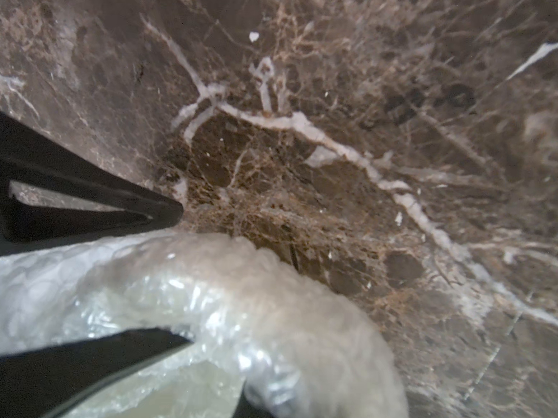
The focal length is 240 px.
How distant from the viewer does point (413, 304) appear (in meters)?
0.11

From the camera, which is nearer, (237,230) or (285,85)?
(285,85)

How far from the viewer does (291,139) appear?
0.11 m

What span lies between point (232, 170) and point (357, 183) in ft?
0.19

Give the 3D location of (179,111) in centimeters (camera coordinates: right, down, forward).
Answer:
(-4.9, -4.5, 11.7)

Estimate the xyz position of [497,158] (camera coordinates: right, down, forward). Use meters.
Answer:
(0.082, -0.018, 0.092)

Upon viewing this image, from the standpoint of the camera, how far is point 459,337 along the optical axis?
0.11m

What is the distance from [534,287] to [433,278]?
36 mm

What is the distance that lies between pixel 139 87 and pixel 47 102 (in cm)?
6.4

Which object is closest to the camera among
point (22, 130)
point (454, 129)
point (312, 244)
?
point (22, 130)

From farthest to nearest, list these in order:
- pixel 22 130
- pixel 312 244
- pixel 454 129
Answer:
pixel 312 244
pixel 454 129
pixel 22 130

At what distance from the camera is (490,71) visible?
0.283 ft

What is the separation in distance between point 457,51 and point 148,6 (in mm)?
131

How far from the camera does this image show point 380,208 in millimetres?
106

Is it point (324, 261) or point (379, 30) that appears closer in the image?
point (379, 30)

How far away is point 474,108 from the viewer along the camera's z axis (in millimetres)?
90

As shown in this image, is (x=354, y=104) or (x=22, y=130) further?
(x=354, y=104)

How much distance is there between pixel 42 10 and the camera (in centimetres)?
12.2

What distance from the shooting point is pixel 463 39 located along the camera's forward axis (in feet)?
0.28

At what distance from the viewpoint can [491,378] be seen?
0.367 feet

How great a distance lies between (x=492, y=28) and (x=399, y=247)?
0.08m

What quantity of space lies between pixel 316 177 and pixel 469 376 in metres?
0.11

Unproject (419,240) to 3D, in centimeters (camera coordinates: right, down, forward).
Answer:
(6.0, 1.3, 10.5)
